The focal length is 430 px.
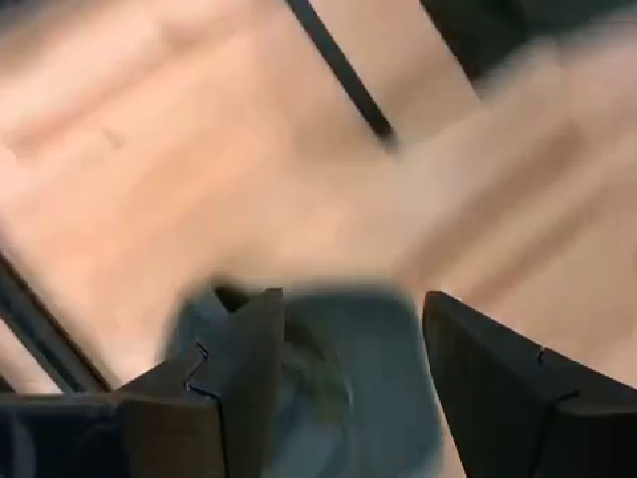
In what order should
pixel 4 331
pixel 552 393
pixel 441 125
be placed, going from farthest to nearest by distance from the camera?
pixel 441 125 > pixel 4 331 > pixel 552 393

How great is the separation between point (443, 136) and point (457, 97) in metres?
0.037

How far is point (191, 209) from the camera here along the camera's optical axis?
33.8 cm

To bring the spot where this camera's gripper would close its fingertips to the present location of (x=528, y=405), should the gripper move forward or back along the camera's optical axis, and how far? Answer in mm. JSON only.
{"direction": "back", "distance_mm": 47}

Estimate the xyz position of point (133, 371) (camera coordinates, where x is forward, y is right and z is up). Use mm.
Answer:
(329, -143, -102)

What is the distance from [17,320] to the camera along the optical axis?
1.013 ft

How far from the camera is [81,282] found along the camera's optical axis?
0.323m

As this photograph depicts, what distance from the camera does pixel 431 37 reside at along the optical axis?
1.227 feet

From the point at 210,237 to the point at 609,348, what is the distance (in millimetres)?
379

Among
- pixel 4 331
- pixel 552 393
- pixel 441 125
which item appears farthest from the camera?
pixel 441 125

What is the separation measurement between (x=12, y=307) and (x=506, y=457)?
0.350 metres

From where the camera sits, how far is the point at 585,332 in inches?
15.60

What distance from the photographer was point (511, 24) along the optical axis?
1.265 feet

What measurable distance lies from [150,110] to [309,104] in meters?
0.126

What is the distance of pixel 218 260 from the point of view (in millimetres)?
341

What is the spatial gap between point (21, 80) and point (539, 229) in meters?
0.442

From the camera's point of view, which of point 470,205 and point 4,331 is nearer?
point 4,331

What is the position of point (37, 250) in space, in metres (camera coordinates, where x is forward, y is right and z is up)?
(0.318, -0.210, -0.008)

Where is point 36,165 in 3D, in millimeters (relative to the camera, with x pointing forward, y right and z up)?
(319, -211, 55)

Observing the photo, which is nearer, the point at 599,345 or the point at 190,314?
the point at 190,314

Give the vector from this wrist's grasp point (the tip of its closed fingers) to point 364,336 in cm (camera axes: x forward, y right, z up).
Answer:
(23.6, 2.7, -5.8)

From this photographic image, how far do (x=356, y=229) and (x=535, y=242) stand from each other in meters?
0.168

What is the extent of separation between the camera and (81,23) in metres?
0.324

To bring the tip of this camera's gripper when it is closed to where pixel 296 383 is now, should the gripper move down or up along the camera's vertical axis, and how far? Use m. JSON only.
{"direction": "down", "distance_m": 0.091}

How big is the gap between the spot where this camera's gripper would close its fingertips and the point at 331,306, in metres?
0.241

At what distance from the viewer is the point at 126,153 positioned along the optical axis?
0.330m
